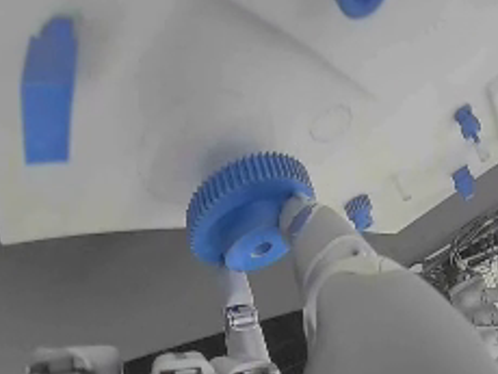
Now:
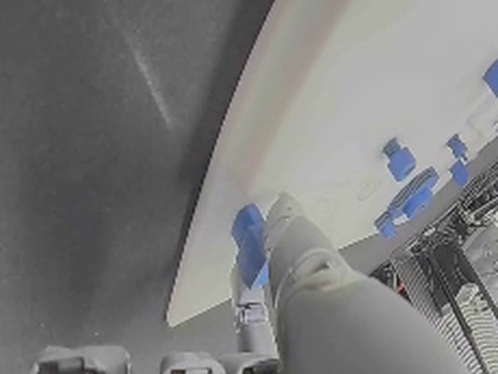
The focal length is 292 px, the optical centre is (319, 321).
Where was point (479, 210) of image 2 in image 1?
[473, 258]
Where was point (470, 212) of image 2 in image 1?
[464, 258]
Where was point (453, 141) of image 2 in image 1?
[464, 113]
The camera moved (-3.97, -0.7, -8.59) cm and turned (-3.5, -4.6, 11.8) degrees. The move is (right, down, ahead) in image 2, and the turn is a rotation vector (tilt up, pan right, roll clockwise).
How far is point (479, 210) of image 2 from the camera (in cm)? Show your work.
In image 1: (473, 258)
Lens distortion: too large to triangulate
Estimated depth ≈ 79.8 cm
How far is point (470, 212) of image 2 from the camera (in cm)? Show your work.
In image 1: (464, 258)
Lens distortion: too large to triangulate
Estimated depth ≈ 82.2 cm
